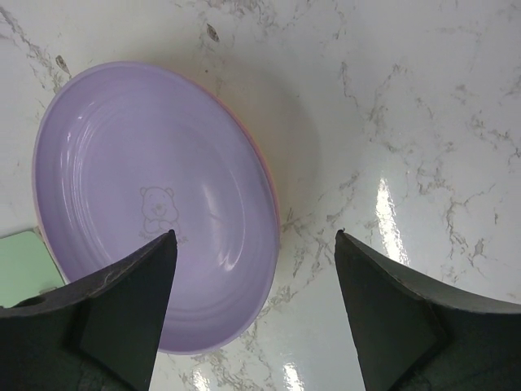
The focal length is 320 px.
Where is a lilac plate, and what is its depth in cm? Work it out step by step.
Location: (142, 156)
Opposite edges: (44, 117), (270, 284)
Apparent size = √((270 - 44)² + (284 - 117)²) = 281 px
Real size ≈ 19.3 cm
Distance = focal length · real size / apparent size = 320 · 19.3 / 281 = 22.0 cm
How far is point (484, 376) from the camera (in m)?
0.056
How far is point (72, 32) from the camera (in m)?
0.240
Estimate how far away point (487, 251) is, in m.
0.205
